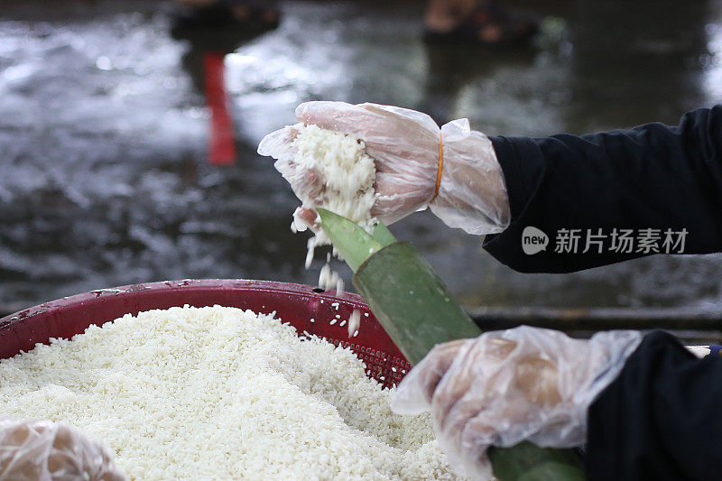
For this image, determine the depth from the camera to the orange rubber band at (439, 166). I'd estimate 0.873 m.
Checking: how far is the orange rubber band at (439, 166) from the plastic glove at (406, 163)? Just about 0.028 m.
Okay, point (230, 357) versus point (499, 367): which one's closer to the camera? Pretty sure it's point (499, 367).
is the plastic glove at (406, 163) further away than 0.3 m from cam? yes
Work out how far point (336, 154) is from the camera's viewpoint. Close to 0.845 m.
